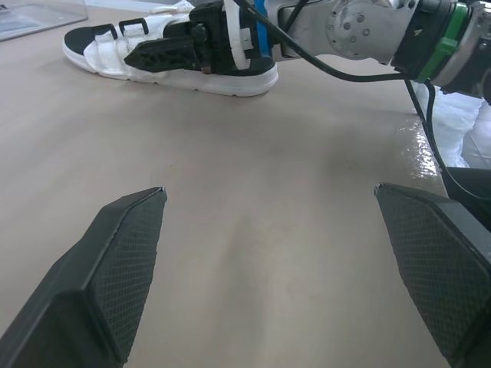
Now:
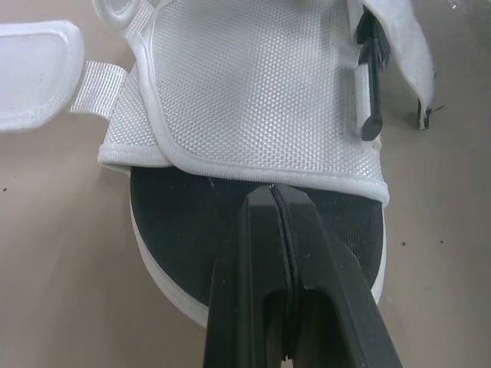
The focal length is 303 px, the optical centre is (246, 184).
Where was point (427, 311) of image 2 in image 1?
out of view
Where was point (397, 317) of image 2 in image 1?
out of view
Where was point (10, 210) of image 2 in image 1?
out of view
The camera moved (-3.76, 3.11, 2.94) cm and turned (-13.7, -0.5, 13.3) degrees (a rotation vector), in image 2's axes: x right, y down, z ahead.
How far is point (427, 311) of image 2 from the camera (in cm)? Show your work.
Match in image 1: out of view, so can't triangulate
Depth by eye ≈ 10.8 cm
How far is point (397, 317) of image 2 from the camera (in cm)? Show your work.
Match in image 1: out of view, so can't triangulate
Depth by eye ≈ 10.8 cm
